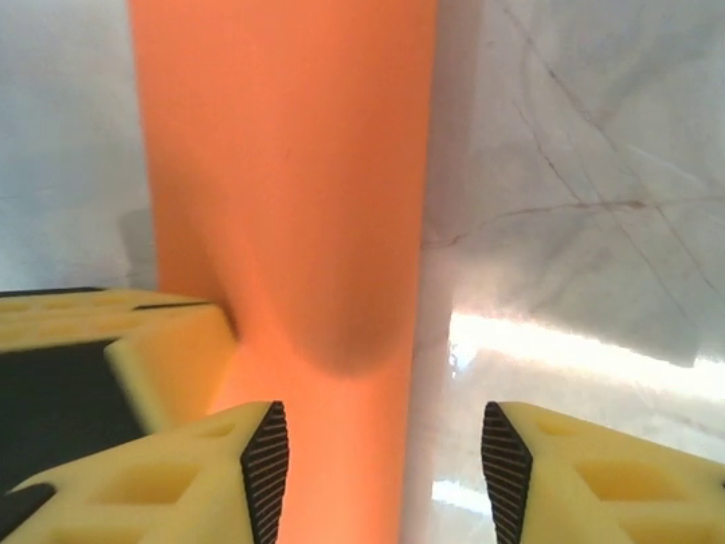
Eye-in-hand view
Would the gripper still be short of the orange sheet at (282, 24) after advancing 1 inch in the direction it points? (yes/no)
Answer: yes
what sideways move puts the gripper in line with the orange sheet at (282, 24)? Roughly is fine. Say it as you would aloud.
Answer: left: one inch
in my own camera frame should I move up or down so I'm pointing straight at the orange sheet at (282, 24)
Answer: up
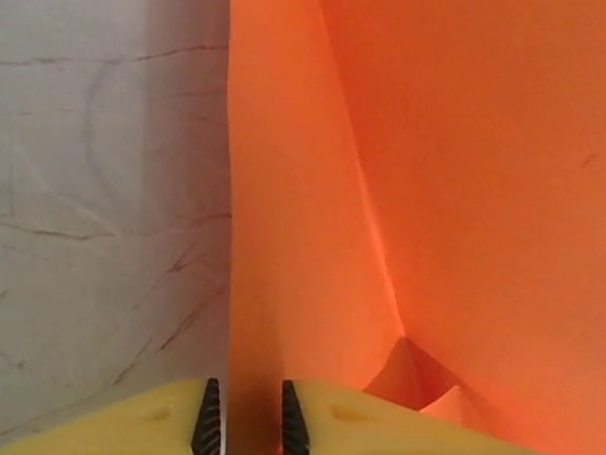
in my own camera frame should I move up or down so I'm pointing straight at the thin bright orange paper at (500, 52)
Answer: up
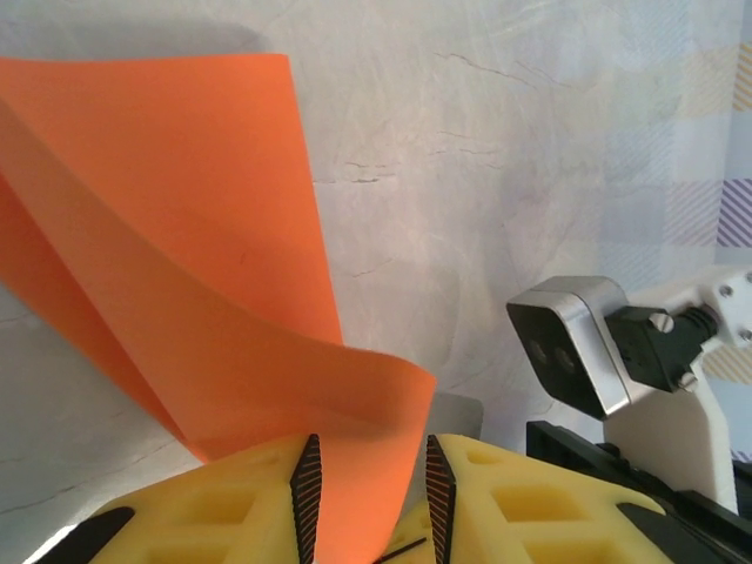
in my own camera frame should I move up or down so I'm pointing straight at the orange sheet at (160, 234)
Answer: up
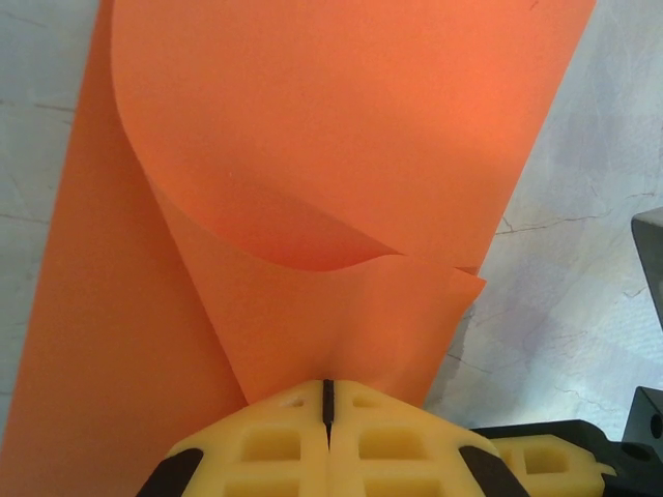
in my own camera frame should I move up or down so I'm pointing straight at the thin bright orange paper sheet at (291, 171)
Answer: up
